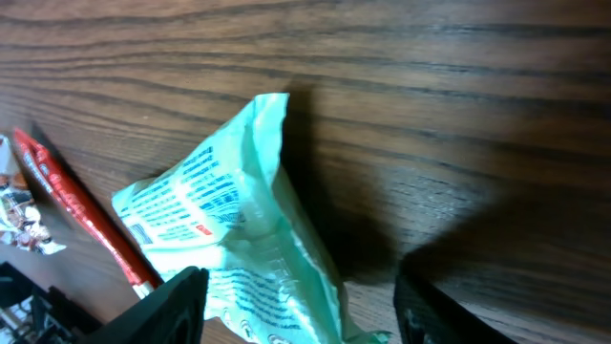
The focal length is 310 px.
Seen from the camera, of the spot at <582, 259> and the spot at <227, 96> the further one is the spot at <227, 96>.
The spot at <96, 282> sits 318 millimetres from the camera.
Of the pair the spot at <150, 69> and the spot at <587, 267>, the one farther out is the spot at <150, 69>.
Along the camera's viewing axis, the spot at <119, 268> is 252 millimetres out.
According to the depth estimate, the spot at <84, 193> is 200 millimetres from the camera.
